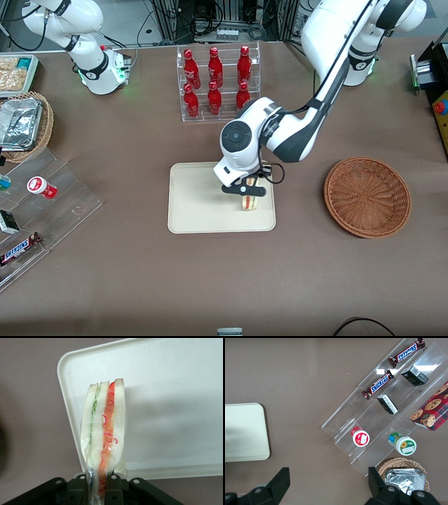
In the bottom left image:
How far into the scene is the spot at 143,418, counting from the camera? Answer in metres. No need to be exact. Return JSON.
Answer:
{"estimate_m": 0.26}
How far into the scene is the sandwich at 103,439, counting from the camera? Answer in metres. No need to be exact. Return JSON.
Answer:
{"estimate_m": 0.14}
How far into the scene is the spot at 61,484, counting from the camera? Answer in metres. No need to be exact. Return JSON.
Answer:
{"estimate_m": 0.11}
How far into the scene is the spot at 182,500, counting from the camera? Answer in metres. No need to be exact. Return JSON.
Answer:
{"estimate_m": 0.30}
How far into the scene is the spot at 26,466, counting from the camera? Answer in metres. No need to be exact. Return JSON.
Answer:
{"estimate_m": 0.33}
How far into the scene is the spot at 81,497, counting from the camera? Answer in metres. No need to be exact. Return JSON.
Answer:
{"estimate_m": 0.09}
